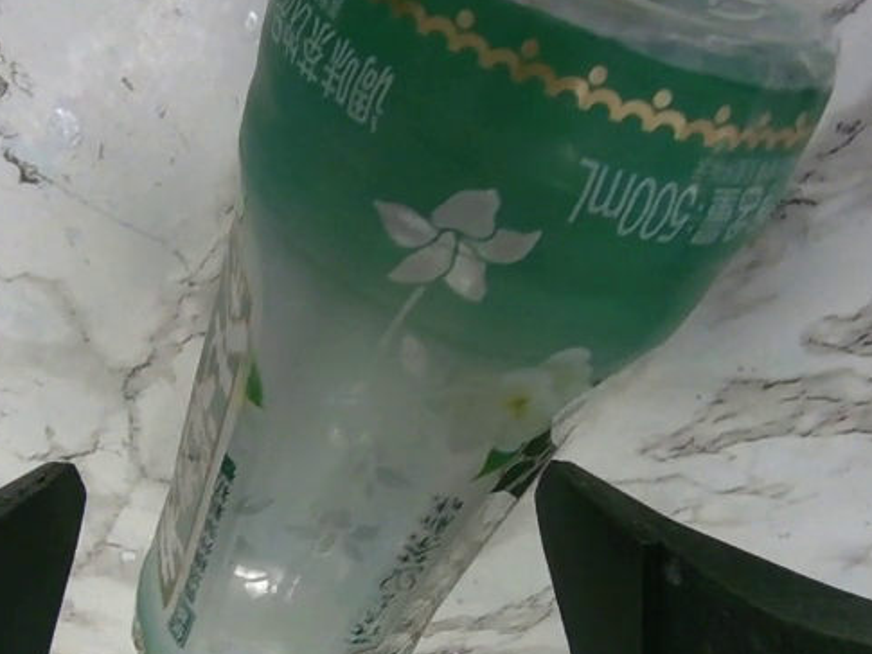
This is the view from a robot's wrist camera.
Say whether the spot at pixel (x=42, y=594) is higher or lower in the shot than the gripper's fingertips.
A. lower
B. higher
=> A
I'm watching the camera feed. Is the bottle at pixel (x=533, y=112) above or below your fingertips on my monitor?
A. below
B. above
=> B
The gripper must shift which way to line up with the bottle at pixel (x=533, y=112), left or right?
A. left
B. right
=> B
